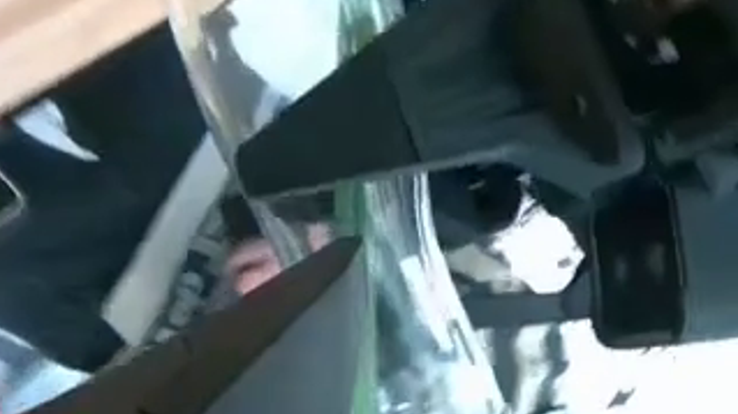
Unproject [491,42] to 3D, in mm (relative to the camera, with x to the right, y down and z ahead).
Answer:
(26, -35, 157)

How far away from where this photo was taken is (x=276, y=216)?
0.565 feet

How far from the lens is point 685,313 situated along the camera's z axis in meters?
0.186

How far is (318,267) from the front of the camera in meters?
0.098

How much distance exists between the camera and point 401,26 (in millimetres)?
154

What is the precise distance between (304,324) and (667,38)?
101 mm

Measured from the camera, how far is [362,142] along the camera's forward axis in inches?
6.07

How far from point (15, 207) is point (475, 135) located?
36.8 centimetres

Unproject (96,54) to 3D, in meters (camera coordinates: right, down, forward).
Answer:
(-0.165, -0.095, 0.491)

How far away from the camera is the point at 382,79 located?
154 millimetres

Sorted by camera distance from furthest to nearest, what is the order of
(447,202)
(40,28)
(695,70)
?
(40,28) → (447,202) → (695,70)

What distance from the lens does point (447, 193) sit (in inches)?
9.12

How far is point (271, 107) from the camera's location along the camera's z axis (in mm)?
158

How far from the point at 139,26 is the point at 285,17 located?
0.376 m

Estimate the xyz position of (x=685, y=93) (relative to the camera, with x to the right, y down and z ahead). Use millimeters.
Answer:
(65, -23, 144)

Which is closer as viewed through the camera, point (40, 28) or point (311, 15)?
point (311, 15)

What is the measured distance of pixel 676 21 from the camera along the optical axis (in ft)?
0.450

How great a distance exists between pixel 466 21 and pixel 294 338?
9.6cm

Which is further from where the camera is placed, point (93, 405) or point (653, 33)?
point (653, 33)

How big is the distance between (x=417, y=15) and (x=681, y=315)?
0.104 m

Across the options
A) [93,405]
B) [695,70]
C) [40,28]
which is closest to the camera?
[93,405]
